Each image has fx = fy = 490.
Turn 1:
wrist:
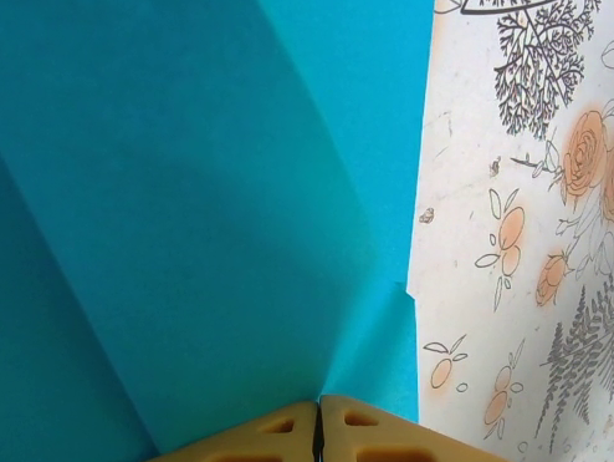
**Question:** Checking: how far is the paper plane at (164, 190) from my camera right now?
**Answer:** 5.9 centimetres

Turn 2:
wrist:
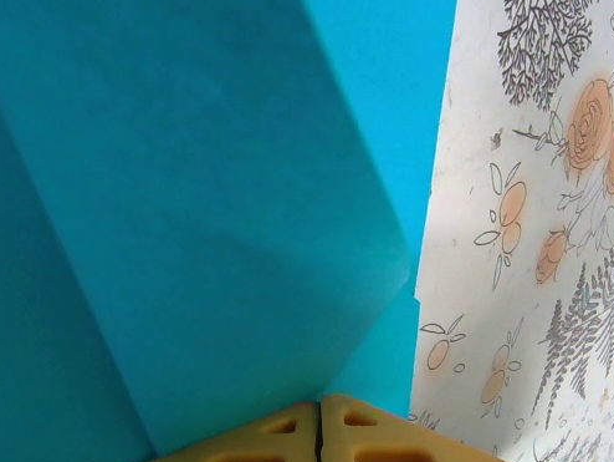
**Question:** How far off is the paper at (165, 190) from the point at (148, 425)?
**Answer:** 3.5 centimetres

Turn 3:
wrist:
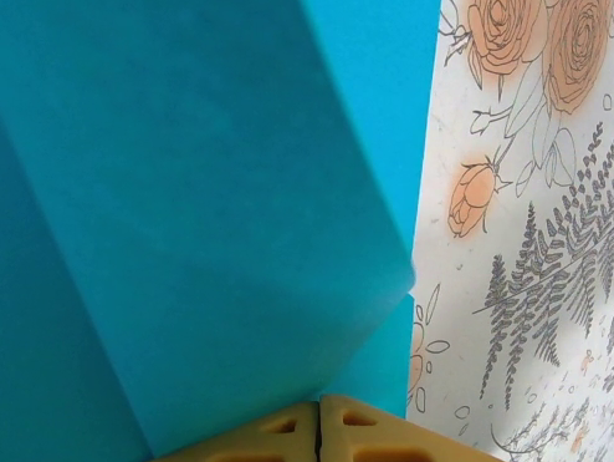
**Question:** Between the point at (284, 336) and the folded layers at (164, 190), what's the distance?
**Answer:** 3.5 centimetres

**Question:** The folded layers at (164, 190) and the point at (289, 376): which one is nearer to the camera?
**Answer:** The folded layers at (164, 190)

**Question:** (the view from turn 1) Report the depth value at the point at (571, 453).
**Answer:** 22.6 centimetres

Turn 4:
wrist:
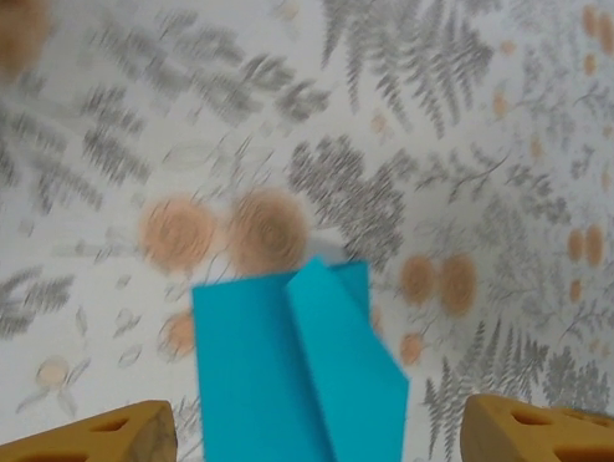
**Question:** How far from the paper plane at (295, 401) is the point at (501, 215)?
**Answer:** 20.4 centimetres

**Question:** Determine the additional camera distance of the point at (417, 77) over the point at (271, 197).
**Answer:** 6.4 centimetres

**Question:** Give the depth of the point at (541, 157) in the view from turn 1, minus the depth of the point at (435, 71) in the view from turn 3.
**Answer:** 4.0 centimetres

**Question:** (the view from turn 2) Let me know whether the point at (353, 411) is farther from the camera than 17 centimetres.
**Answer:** No

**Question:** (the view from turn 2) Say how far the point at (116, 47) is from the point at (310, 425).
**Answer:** 6.1 centimetres

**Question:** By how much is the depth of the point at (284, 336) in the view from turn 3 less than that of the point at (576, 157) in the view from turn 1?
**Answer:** 6.0 centimetres

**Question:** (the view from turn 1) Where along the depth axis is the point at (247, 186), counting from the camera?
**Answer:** 6.6 centimetres

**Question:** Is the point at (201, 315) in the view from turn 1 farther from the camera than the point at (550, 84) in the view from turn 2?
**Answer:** No

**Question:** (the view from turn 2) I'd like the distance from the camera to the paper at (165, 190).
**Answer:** 6.3 centimetres

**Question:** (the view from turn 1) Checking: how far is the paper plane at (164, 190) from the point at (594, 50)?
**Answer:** 13.2 centimetres

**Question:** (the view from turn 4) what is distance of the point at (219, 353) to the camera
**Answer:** 20.0 centimetres

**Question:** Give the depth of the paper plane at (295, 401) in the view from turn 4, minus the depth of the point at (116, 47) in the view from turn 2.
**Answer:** 16.9 centimetres

